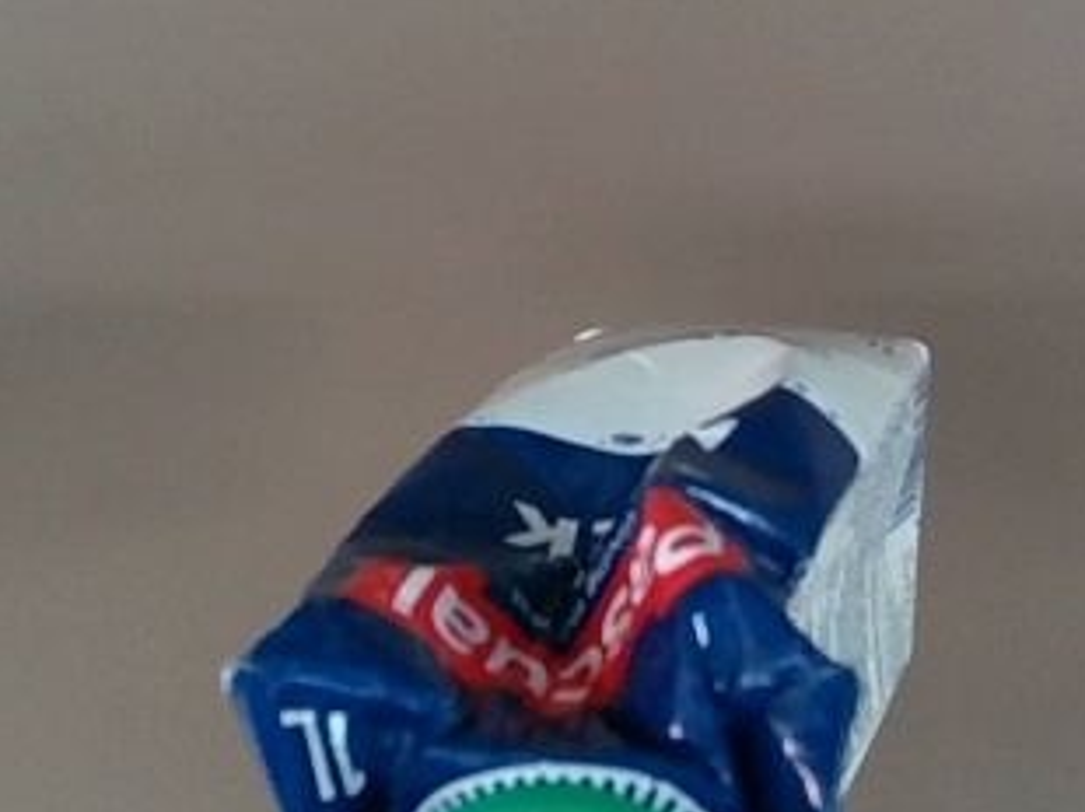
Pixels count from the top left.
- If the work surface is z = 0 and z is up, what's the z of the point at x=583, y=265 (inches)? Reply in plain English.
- Its height is 0.0 in.
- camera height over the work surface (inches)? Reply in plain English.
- It's 21.0 in up.
